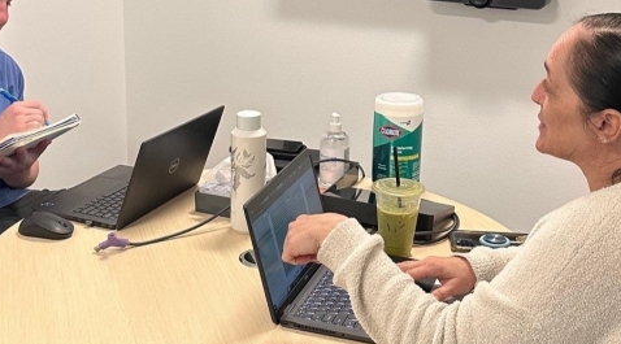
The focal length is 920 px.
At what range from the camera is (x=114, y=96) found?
3.57m

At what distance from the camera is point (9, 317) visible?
1.38 m

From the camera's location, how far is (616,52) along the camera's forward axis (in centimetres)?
124

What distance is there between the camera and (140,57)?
138 inches

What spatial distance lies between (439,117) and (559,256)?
1874mm

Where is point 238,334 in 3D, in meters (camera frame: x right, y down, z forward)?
(-0.11, 0.24, 1.36)

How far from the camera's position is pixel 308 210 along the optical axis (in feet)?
5.13

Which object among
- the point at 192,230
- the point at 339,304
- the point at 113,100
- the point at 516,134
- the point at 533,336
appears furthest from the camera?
the point at 113,100

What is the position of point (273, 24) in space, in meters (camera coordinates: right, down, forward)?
(-0.13, -0.51, 3.21)

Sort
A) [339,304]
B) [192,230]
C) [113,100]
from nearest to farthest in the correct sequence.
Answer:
[339,304]
[192,230]
[113,100]

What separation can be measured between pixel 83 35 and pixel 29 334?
222 centimetres

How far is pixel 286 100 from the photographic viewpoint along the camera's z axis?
3.26 m

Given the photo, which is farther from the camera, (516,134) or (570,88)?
(516,134)

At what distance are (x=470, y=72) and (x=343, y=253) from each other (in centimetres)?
173

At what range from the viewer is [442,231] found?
1.75 meters

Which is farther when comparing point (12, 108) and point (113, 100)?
point (113, 100)

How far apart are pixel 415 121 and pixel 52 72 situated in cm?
183

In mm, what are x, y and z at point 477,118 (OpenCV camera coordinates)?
(528, -169, 2951)

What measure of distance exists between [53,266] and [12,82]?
2.95ft

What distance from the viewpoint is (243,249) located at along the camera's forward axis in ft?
5.45

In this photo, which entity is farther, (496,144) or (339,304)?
(496,144)

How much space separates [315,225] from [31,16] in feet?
7.02

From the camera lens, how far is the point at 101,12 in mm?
3432
